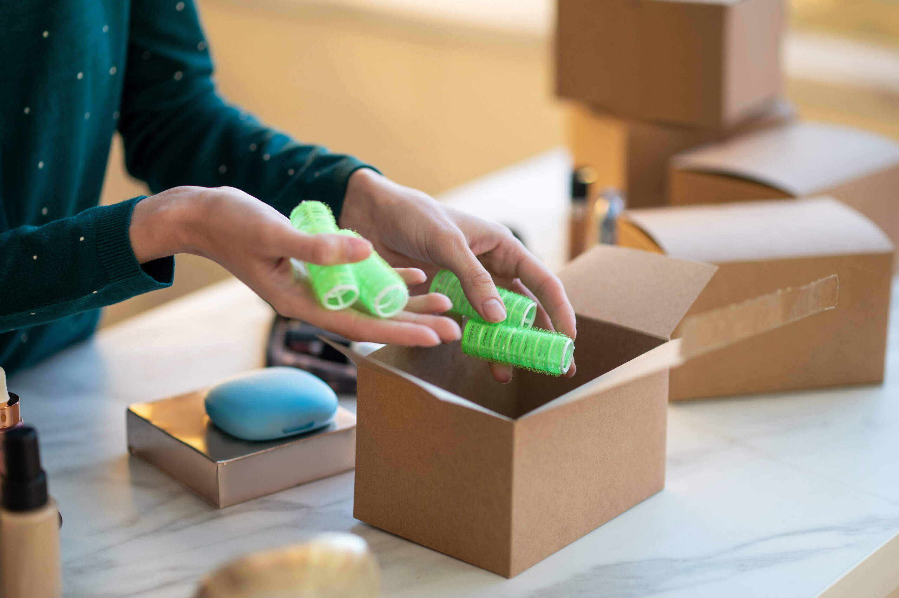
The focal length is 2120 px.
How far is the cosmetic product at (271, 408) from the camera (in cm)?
133.3
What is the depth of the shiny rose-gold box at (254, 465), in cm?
135.6
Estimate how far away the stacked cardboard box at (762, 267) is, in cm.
151.6
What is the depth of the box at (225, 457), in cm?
135.6
